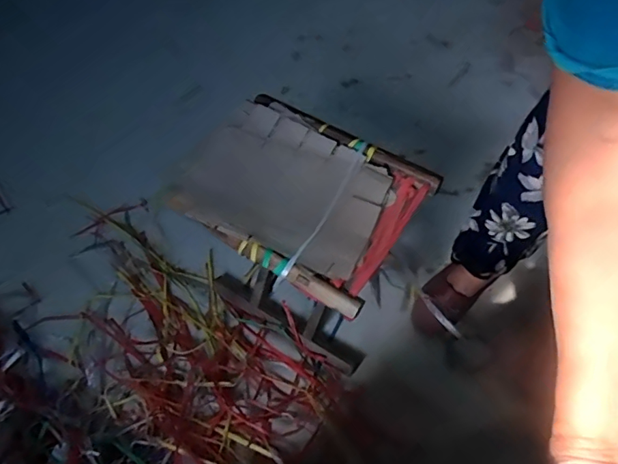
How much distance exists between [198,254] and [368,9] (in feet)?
2.714

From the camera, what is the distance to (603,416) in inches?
12.67

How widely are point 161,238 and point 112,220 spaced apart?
119 millimetres

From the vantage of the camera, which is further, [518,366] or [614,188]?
[518,366]

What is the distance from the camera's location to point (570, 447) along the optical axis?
0.337m

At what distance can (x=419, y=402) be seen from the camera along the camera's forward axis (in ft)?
2.786

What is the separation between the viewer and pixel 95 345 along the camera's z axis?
873 mm

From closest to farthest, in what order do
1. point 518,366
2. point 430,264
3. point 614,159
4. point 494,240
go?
point 614,159 < point 494,240 < point 518,366 < point 430,264

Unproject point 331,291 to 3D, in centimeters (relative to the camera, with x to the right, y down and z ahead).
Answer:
(2.8, 7.2, 58.4)

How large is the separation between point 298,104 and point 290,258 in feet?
2.151

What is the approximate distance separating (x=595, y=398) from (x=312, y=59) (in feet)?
3.592

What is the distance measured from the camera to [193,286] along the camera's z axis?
0.929 meters

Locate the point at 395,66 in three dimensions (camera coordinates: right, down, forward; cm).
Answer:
(21.8, -41.8, 120.8)

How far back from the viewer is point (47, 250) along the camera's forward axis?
997 millimetres

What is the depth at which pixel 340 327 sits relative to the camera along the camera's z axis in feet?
2.905

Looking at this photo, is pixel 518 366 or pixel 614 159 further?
pixel 518 366

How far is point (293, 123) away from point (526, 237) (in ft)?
1.281

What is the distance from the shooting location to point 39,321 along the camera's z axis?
0.914 m

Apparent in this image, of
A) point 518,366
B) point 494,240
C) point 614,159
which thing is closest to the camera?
point 614,159

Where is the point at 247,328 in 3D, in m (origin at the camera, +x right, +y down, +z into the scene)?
(-0.114, 0.178, 0.880)

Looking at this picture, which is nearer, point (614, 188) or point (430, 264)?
point (614, 188)

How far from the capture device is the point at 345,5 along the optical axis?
1299 millimetres

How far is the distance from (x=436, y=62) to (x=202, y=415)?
0.977 meters
